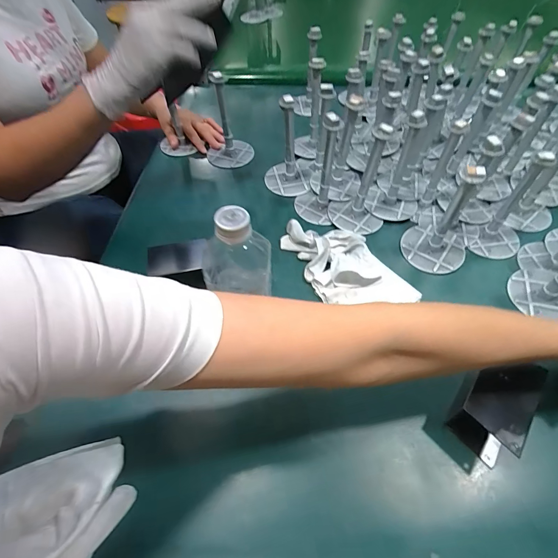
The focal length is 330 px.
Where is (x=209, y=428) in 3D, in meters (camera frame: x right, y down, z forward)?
(-0.077, 0.164, 0.359)

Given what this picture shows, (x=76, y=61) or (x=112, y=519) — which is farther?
(x=76, y=61)

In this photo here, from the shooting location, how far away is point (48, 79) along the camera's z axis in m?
0.57

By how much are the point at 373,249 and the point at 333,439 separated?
287 millimetres

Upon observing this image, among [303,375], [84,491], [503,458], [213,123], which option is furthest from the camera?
[213,123]

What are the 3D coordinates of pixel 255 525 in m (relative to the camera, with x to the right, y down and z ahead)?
(-0.023, 0.236, 0.313)

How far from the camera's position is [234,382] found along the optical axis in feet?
0.68

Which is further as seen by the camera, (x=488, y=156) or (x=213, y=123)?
(x=213, y=123)

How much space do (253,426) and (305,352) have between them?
193mm

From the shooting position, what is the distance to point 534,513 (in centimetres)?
31.9

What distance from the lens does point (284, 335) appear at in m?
0.21

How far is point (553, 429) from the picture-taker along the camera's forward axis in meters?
0.36

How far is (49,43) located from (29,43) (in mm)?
41

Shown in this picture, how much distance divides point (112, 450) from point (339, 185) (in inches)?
20.26

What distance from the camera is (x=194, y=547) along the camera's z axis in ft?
0.98

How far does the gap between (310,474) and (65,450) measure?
0.26 m

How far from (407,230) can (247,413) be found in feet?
1.24

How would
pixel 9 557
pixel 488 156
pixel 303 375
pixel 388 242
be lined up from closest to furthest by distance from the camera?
pixel 303 375 → pixel 9 557 → pixel 488 156 → pixel 388 242

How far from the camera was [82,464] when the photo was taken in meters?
0.33

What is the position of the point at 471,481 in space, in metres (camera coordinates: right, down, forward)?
(0.194, 0.204, 0.331)

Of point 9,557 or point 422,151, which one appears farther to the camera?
point 422,151

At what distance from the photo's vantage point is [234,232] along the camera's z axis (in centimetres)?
27.0

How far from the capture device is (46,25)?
57.7 cm
